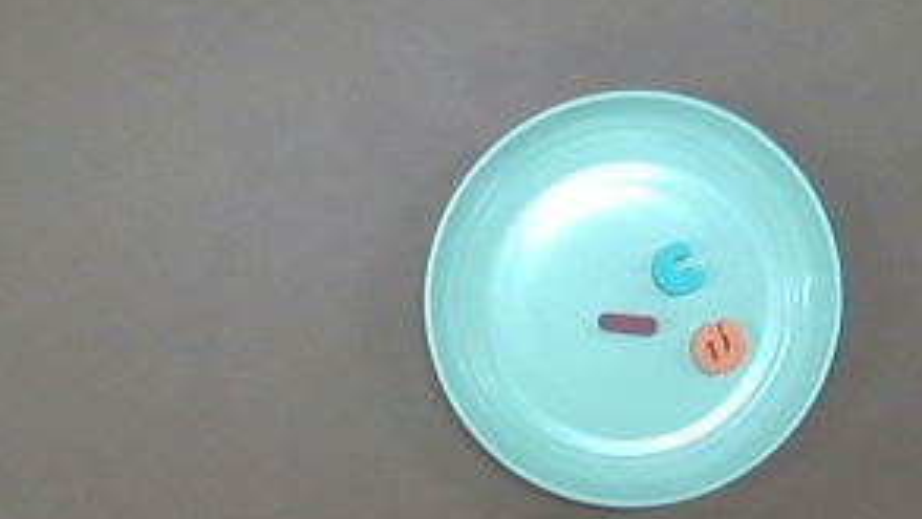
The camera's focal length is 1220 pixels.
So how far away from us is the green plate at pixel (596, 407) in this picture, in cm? 59.7 cm
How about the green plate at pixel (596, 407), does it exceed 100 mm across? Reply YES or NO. YES
